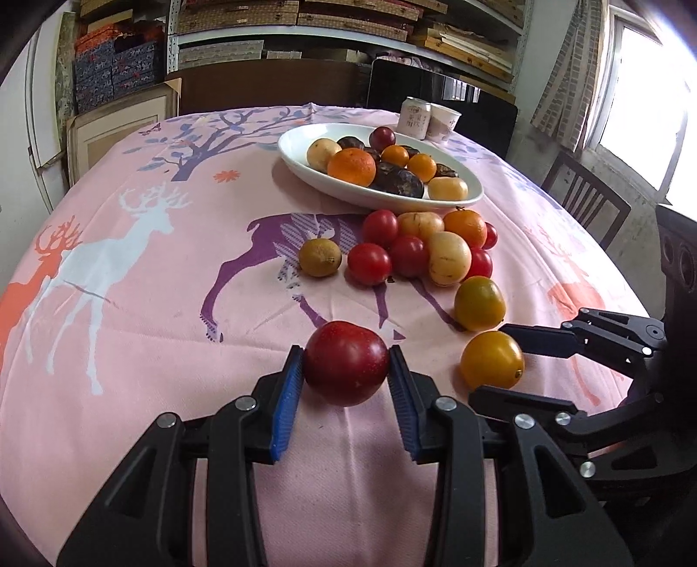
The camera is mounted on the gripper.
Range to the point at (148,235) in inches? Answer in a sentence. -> The point at (148,235) lies at roughly 7.4 inches from the camera.
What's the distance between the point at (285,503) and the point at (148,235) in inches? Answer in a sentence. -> Measured in 3D, the distance from the point at (285,503) to the point at (148,235) is 8.9 inches.
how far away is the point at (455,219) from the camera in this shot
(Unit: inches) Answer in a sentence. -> The camera is separated from the point at (455,219) by 8.4 inches.
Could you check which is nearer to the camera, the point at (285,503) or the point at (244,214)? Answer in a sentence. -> In the depth comparison of the point at (285,503) and the point at (244,214), the closer one is the point at (285,503).
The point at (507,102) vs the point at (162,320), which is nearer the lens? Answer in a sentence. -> The nearer to the camera, of the point at (507,102) and the point at (162,320), is the point at (162,320).
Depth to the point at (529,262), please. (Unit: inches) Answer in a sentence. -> The photo places the point at (529,262) at a depth of 9.4 inches.
